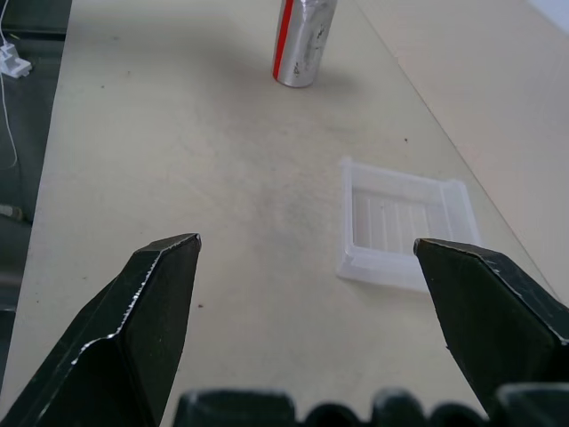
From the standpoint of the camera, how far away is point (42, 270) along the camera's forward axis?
0.223 metres

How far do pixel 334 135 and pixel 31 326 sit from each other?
0.292 m

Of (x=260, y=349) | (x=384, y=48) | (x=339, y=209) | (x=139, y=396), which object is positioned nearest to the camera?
(x=139, y=396)

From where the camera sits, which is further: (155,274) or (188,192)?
(188,192)

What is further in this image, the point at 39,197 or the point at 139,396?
the point at 39,197

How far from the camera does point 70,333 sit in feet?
0.194

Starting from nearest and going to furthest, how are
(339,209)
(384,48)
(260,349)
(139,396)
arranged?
1. (139,396)
2. (260,349)
3. (339,209)
4. (384,48)

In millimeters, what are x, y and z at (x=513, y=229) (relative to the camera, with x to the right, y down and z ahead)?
(216, 15, 321)

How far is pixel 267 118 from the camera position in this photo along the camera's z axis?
0.355 meters

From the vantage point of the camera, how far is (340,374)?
219 millimetres

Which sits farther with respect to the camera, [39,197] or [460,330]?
[39,197]

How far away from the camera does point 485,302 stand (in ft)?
0.237

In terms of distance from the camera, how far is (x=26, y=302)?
209 mm

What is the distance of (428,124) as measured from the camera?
0.398m

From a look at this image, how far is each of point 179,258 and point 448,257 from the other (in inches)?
2.59

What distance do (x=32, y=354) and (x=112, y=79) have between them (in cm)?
26.0

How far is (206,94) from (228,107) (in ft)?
0.088

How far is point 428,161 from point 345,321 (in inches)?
8.00

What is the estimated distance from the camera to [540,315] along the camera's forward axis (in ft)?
0.199

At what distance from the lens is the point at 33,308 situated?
0.683 feet

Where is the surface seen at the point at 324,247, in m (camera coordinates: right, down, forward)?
(0.036, 0.027, 0.280)

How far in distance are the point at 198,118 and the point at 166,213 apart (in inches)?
4.47

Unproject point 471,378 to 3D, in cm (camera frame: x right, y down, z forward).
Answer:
(4.3, 3.7, 7.8)
